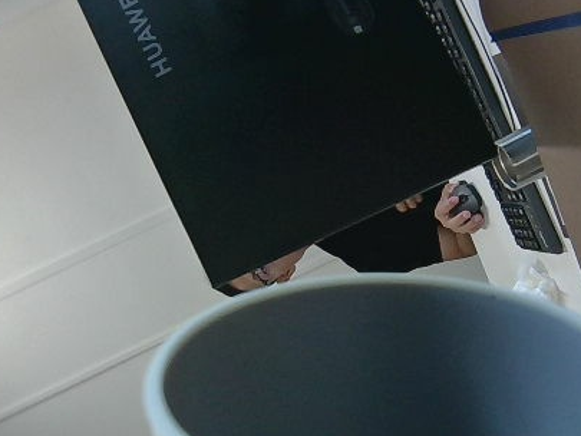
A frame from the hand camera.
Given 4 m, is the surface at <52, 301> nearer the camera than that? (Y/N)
Y
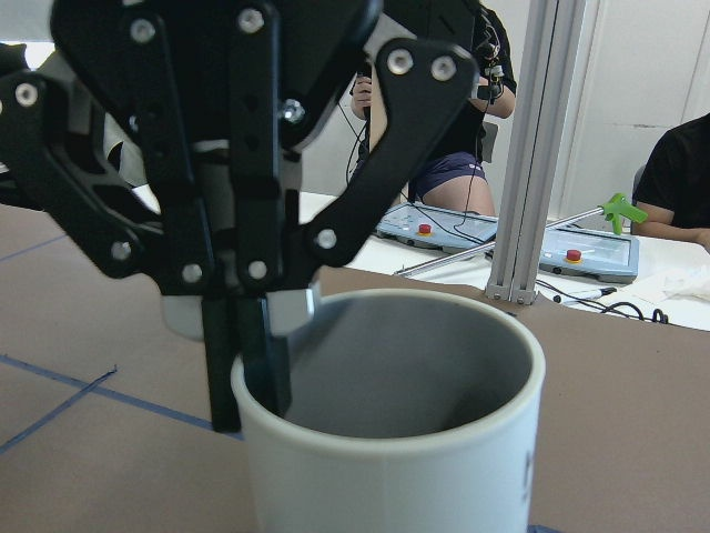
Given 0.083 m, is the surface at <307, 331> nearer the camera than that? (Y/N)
N
